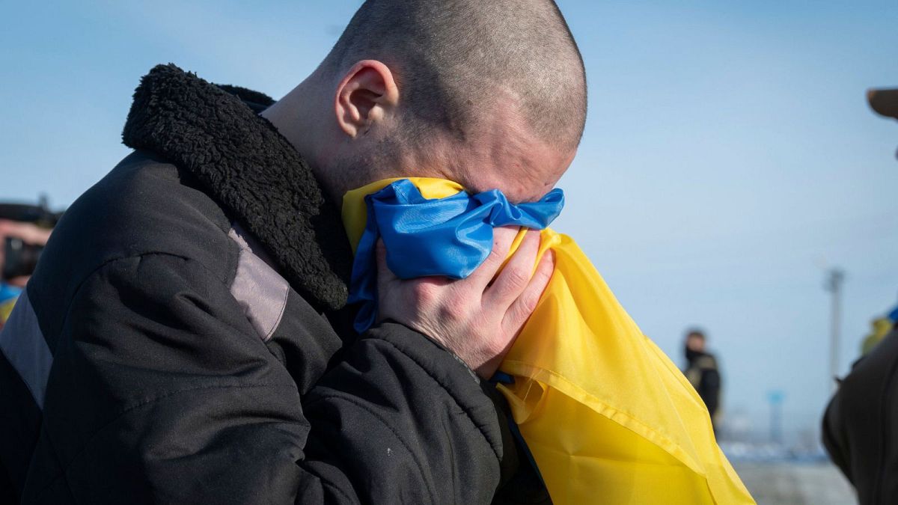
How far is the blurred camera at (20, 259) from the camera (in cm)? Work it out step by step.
Edge pixels: (8, 236), (8, 281)
True size ≈ 27.8 cm
Size in the image = 281 - 236 = 45 px
Focal length ≈ 850 px
Depth = focal length * true size / size in the image = 850 * 27.8 / 45 = 525.1 cm
